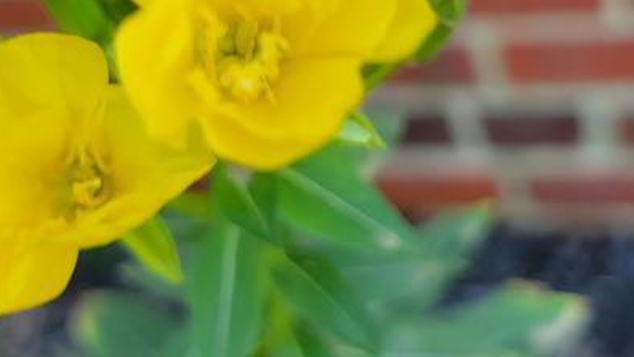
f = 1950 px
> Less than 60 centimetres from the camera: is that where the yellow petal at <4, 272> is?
Yes
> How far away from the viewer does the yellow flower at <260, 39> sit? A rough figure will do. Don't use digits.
Twenty-nine centimetres
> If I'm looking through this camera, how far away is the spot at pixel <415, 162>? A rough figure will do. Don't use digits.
Sixty-four centimetres
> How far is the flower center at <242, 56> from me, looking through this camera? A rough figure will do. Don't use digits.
Twenty-nine centimetres
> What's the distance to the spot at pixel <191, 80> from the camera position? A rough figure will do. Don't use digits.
Twenty-eight centimetres
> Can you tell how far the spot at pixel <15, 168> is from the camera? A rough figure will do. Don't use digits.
Thirty centimetres
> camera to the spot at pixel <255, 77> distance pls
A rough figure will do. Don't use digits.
Twenty-nine centimetres
